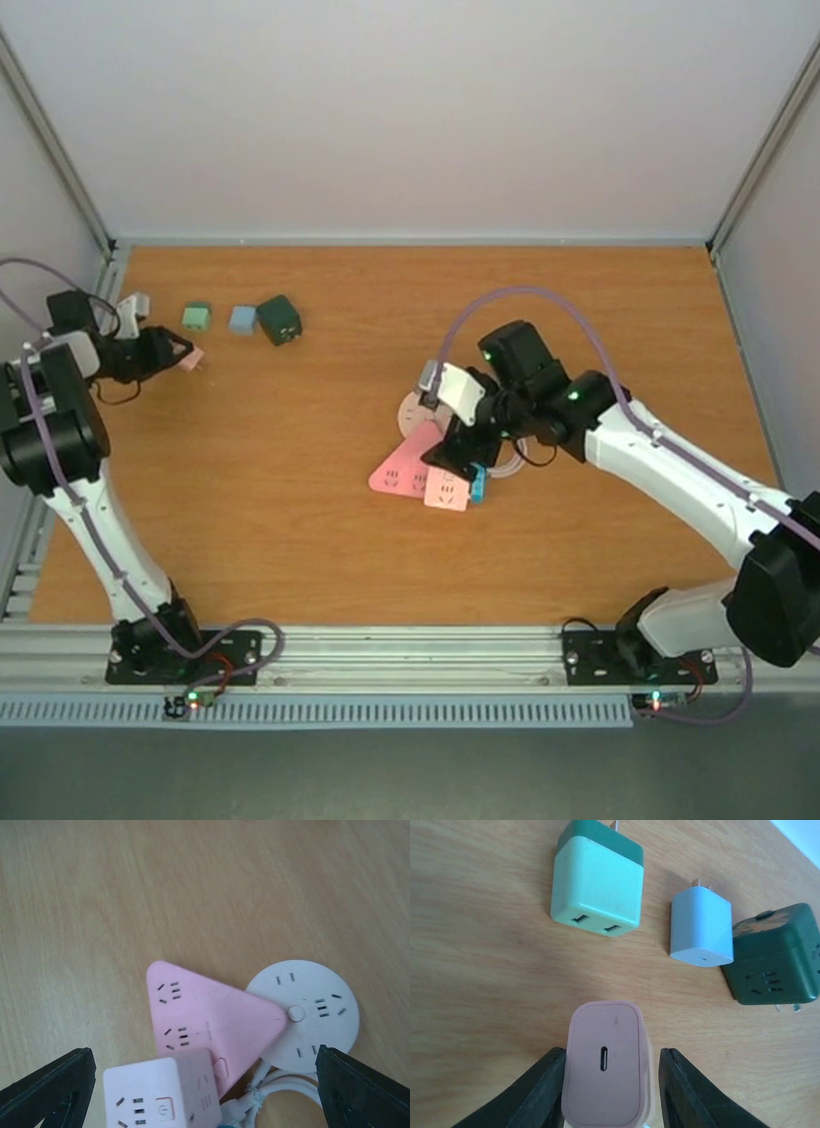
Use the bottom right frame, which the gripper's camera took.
Up/down to aim the gripper at the light green plug at (599, 884) (camera frame) = up
the light blue plug at (701, 929) forward offset from the gripper tips along the tool axis = 77mm
claw alignment to the dark green cube adapter at (775, 957) = right 107mm; up 8mm
finger-to-pink plug at (605, 1071) gap = 13mm
Vertical fingertip aim correction toward the light blue plug at (701, 929) (wrist cam) = up
the light blue plug at (701, 929) lateral side relative to the gripper = right
the dark green cube adapter at (775, 957) depth estimate = 167mm
